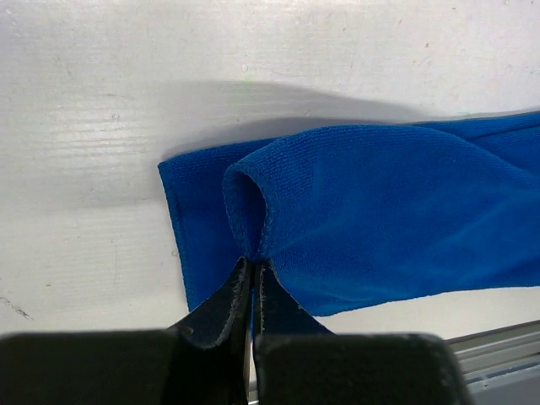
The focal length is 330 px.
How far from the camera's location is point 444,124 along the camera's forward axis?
7.83 inches

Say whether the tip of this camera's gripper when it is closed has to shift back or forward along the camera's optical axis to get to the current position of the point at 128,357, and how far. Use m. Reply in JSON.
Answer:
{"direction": "back", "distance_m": 0.116}

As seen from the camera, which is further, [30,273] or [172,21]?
[30,273]

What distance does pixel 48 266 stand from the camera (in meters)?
0.184

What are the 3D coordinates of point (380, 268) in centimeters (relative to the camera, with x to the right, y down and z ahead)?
(7.2, 4.3, 22.5)

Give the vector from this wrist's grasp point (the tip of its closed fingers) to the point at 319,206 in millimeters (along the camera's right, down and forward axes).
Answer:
(31, -24, 26)

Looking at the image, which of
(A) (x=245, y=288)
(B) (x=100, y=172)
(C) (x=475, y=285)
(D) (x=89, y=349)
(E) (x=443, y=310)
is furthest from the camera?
(E) (x=443, y=310)

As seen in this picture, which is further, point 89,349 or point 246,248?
point 246,248

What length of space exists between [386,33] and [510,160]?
12.6cm

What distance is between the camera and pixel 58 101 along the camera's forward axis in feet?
0.482

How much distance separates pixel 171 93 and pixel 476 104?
18.0cm

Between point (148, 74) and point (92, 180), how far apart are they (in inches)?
2.42

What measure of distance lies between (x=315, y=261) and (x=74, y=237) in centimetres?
13.7

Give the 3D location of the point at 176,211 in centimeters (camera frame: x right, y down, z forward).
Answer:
(-5.5, 0.3, 18.2)

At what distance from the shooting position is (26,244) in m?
0.175

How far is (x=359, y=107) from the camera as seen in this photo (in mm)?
184

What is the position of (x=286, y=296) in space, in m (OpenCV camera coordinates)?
(0.003, 0.027, 0.096)

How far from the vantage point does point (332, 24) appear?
0.160 m

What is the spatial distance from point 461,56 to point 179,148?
0.541 feet

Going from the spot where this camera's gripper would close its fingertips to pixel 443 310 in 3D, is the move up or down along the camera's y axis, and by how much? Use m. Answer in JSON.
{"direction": "down", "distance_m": 0.073}

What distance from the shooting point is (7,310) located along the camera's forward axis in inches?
7.55

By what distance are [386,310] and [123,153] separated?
237 mm

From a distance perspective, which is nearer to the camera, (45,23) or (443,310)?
(45,23)

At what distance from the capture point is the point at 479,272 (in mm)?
265

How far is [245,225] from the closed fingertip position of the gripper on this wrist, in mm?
16

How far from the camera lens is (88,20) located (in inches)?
5.33

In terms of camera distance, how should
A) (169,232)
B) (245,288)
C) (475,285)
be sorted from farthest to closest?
(475,285)
(169,232)
(245,288)
